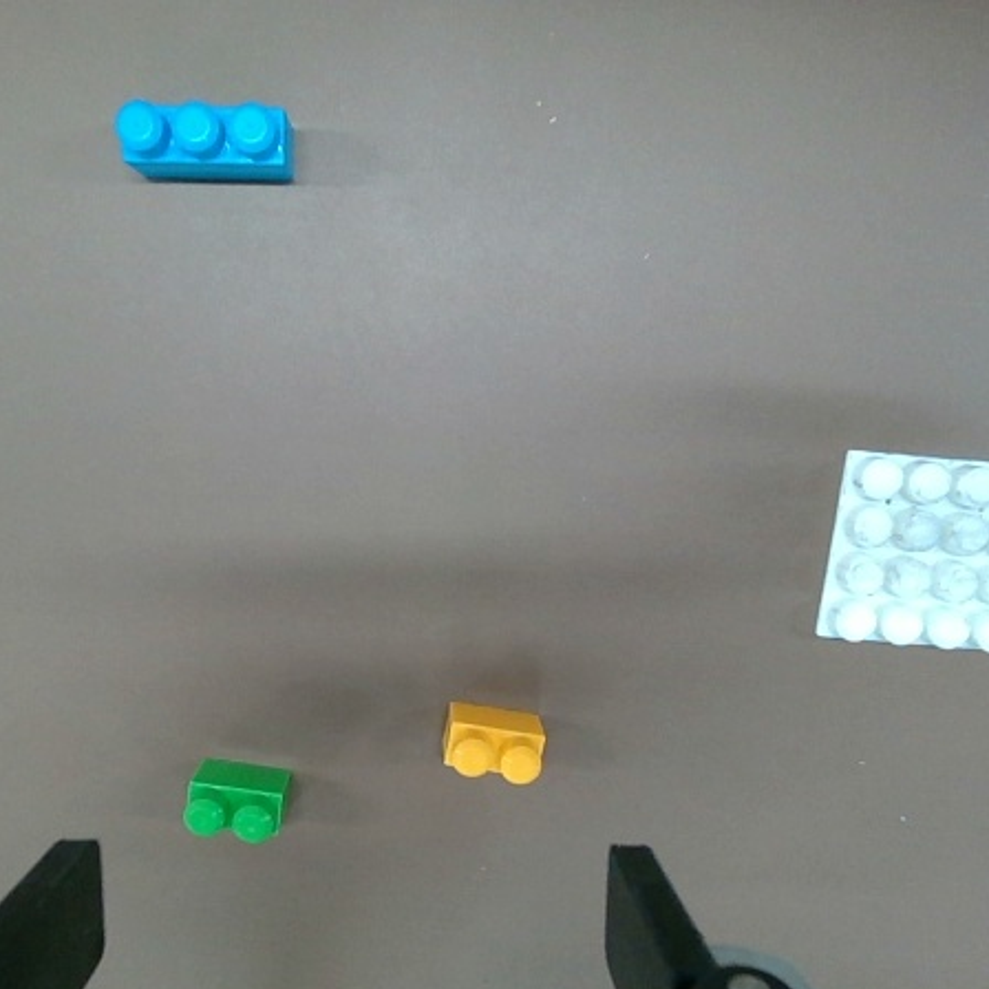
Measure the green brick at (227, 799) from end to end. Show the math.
Actual size ≈ 6.4 cm
Edge pixels: (189, 794), (285, 807)
Size in pixels = √((285 − 189)² + (807 − 794)²) = 97 px
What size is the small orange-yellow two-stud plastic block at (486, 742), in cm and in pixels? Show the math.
Actual size ≈ 6.5 cm
Edge pixels: (444, 736), (542, 750)
Size in pixels = √((542 − 444)² + (750 − 736)²) = 99 px
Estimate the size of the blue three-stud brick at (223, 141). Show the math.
Actual size ≈ 9.7 cm
Edge pixels: (119, 139), (292, 143)
Size in pixels = √((292 − 119)² + (143 − 139)²) = 173 px
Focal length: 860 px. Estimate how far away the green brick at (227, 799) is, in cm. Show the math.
Depth = focal length × actual size ÷ size in pixels = 860 × 6.4 ÷ 97 = 56.7 cm
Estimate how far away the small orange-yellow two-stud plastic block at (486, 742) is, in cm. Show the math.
Depth = focal length × actual size ÷ size in pixels = 860 × 6.5 ÷ 99 = 56.5 cm
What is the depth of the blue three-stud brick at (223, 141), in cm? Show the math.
Depth = focal length × actual size ÷ size in pixels = 860 × 9.7 ÷ 173 = 48.2 cm
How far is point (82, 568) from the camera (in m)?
0.574
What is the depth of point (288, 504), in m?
0.565
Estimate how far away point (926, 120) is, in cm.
52.2
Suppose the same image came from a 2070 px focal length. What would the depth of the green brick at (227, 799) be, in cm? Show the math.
Depth = focal length × actual size ÷ size in pixels = 2070 × 6.4 ÷ 97 = 136.6 cm
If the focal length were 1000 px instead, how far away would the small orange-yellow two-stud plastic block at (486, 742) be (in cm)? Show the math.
Depth = focal length × actual size ÷ size in pixels = 1000 × 6.5 ÷ 99 = 65.7 cm
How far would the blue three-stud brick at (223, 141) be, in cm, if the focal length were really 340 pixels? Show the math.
Depth = focal length × actual size ÷ size in pixels = 340 × 9.7 ÷ 173 = 19.1 cm
